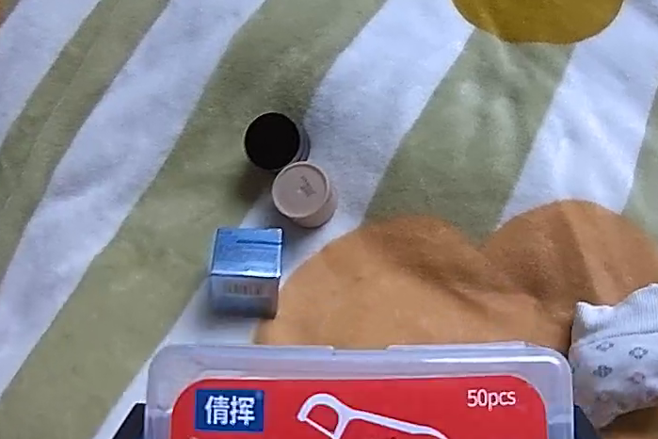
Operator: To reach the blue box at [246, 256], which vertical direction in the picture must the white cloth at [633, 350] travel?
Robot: up
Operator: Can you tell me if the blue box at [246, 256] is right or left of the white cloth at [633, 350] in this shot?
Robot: left
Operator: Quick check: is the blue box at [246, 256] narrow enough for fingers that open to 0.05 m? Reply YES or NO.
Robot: YES
